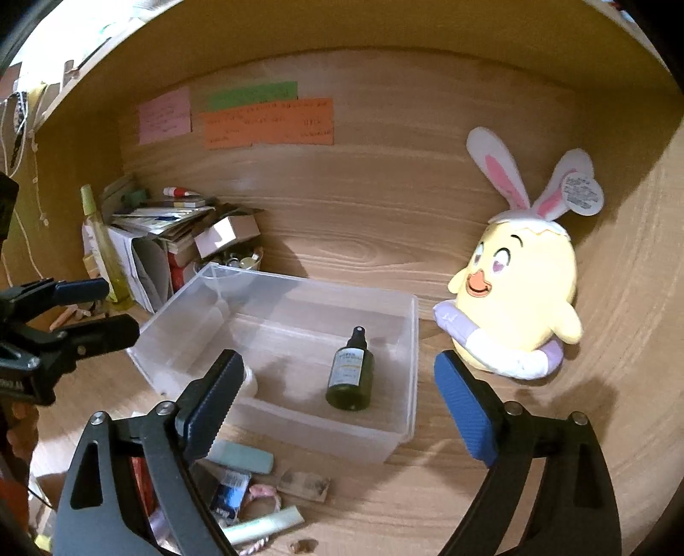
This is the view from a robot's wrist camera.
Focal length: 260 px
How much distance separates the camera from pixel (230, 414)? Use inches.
8.0
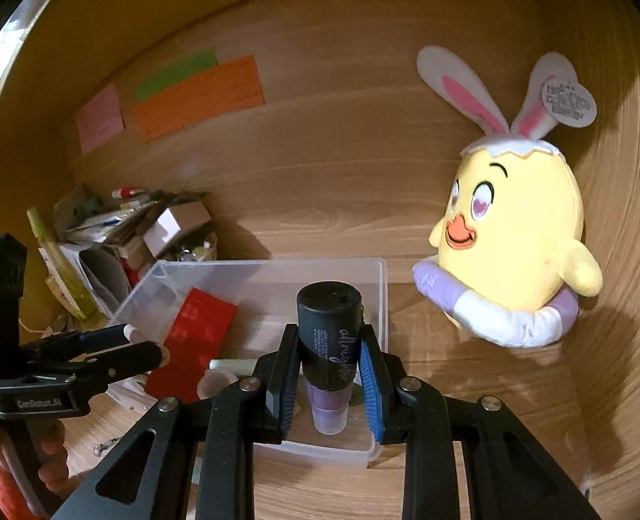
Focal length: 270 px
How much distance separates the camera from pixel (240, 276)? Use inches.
10.5
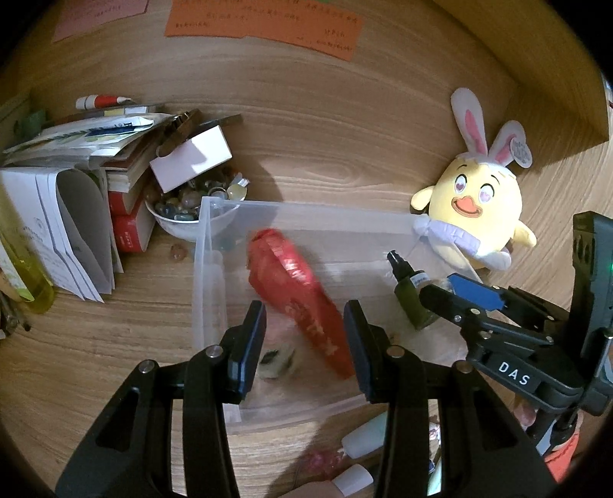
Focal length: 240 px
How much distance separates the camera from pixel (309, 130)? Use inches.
10.3
